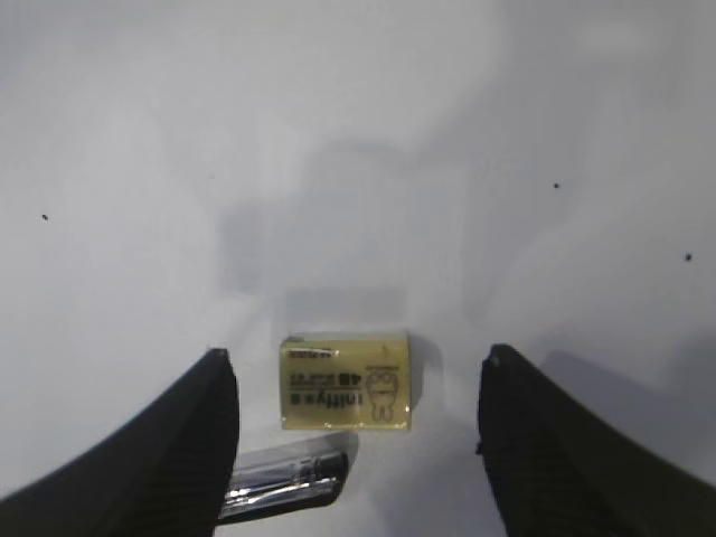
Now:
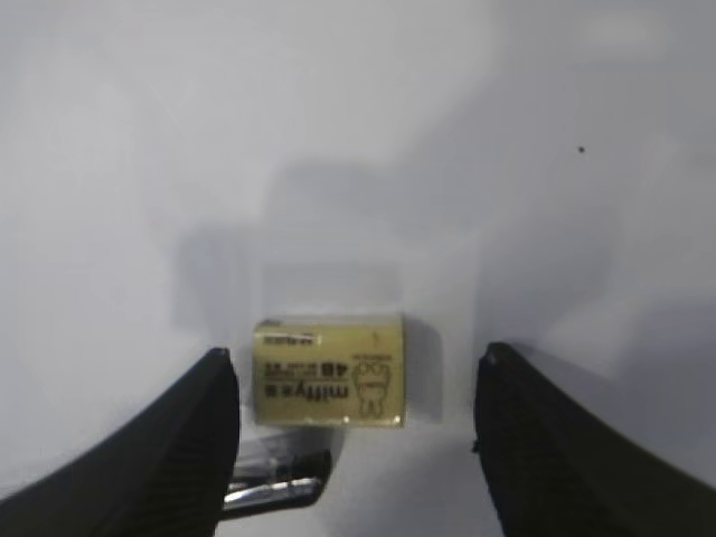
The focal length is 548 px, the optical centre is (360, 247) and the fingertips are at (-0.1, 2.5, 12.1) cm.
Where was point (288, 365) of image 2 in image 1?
[309, 376]
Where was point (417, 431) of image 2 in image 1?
[423, 435]
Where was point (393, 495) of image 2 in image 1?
[403, 494]
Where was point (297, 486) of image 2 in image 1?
[318, 486]
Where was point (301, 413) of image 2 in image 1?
[322, 419]
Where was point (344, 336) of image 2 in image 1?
[358, 349]
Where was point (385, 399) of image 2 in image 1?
[394, 405]
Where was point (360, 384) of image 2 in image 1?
[372, 392]
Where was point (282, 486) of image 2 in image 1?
[305, 486]
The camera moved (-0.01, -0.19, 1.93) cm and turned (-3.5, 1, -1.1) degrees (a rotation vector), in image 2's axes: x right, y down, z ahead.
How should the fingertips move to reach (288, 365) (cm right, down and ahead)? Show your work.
Match in image 1: (309, 376)
Lens distortion: small
Without the rotation = (309, 376) rotated by (3.5, -1, 1.1) degrees = (298, 340)
Shift in y = 340 - 365 = -25 px
Pixels from centre = 340 - 247 = 93 px
Depth = (focal length × move down - pixels from centre × move ahead) / shift = (548 × (-0.19) - 93 × 1.93) / (-25) = (-104.12 - 179.49) / (-25) = -283.61 / (-25) = 11.3 cm
Right of the camera = (x - centre x) × depth / focal length = (288 - 360) × 11.3 / 548 = -1.5 cm
Down from the camera = (y - centre y) × depth / focal length = (365 - 247) × 11.3 / 548 = 2.4 cm
Offset = (right, down, depth) - fingertips = (-1.5, 2.4, 11.3) - (-0.1, 2.5, 12.1) = (-1.4, -0.1, -0.8) cm
Between the fingers? yes
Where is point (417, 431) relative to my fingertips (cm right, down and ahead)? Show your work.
Match in image 1: (423, 435)
Lens distortion: small
Without the rotation = (423, 435) rotated by (3.5, -1, 1.1) degrees = (409, 399)
Shift in y = 399 - 431 = -32 px
Pixels from centre = 399 - 247 = 152 px
Depth = (focal length × move down - pixels from centre × move ahead) / shift = (548 × (-0.19) - 152 × 1.93) / (-32) = (-104.12 - 293.36) / (-32) = -397.48 / (-32) = 12.4 cm
Right of the camera = (x - centre x) × depth / focal length = (417 - 360) × 12.4 / 548 = 1.3 cm
Down from the camera = (y - centre y) × depth / focal length = (431 - 247) × 12.4 / 548 = 4.2 cm
Offset = (right, down, depth) - fingertips = (1.3, 4.2, 12.4) - (-0.1, 2.5, 12.1) = (1.4, 1.7, 0.3) cm
Between the fingers? maybe
